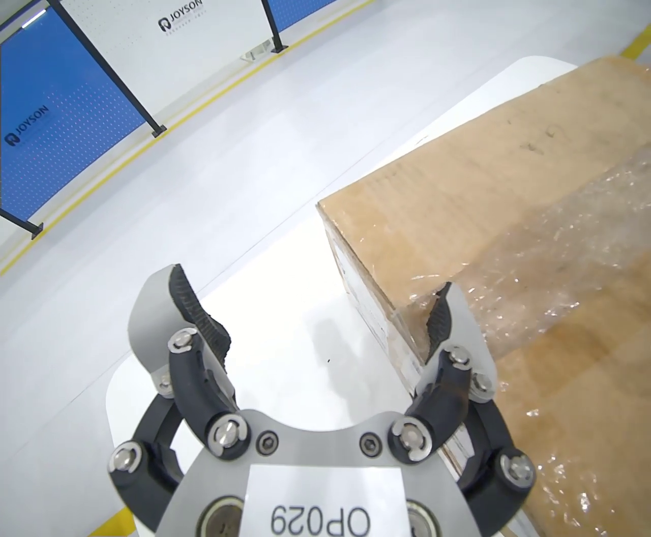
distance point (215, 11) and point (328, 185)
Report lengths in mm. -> 1999 mm
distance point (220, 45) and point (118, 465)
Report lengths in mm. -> 2975 mm
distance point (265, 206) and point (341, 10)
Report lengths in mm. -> 2584 mm
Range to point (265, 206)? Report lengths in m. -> 1.362 m
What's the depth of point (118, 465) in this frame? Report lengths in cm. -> 6.2 cm
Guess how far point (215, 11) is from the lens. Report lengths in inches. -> 72.5 in
